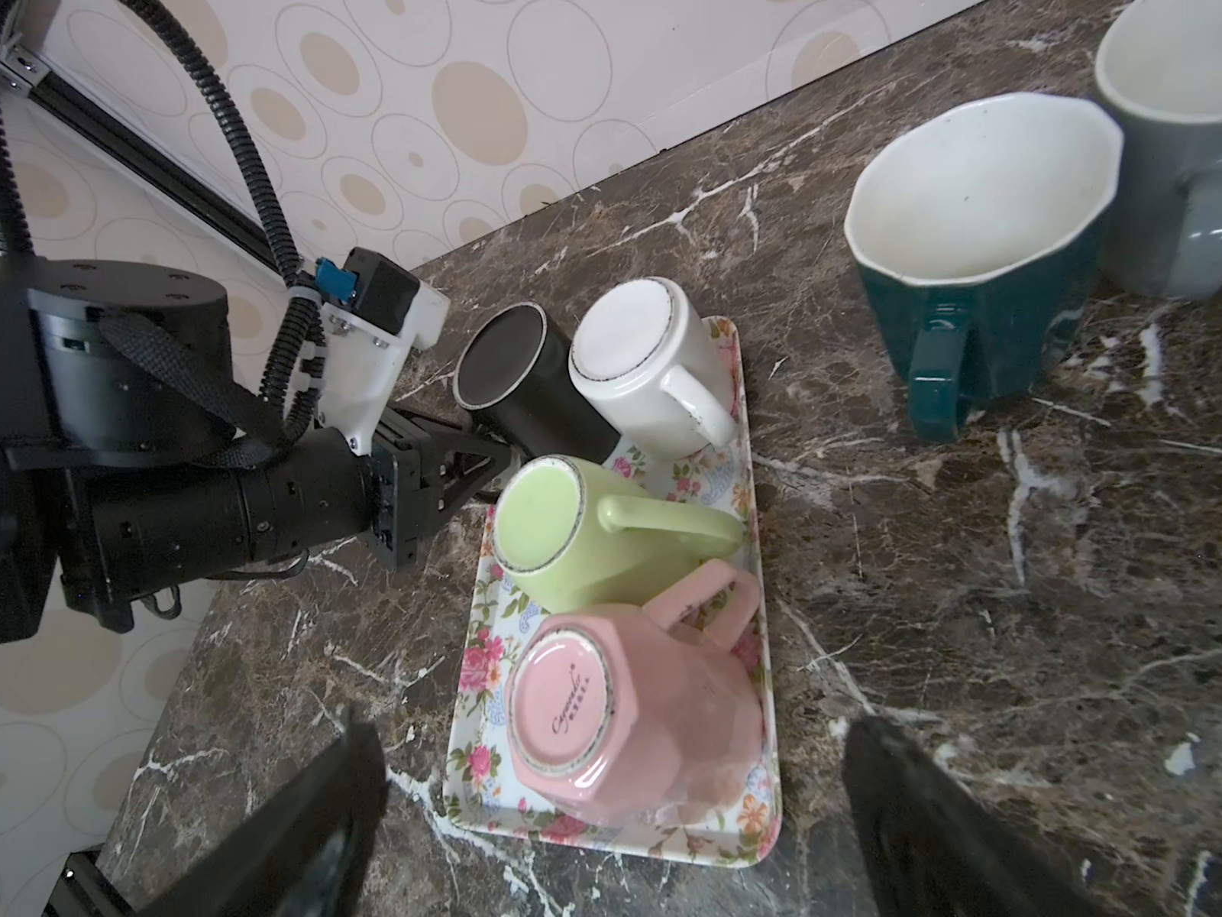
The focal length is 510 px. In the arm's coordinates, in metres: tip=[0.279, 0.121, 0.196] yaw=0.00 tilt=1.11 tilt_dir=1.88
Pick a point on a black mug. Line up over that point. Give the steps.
Black mug: at (520, 374)
Spot straight below the gripper: (839, 781)
Gap right in the image ≈ -0.121 m
Gap up in the image ≈ 0.197 m
Image right, in the arm's axes = (cos(yaw), sin(yaw)) = (cos(0.00), sin(0.00)) = (1.000, 0.000)
Image up, in the arm's axes = (-sin(yaw), cos(yaw)) = (0.000, 1.000)
Move = gap right · image right + gap up · image up = -0.121 · (1.000, 0.000) + 0.197 · (0.000, 1.000) = (-0.121, 0.197) m
Goal = tip + move = (0.279, 0.121) + (-0.121, 0.197) = (0.158, 0.318) m
Distance to move = √((-0.121)² + 0.197²) = 0.231 m
Lined up before the move (within 0.02 m)? 0.231 ≥ 0.02, so no
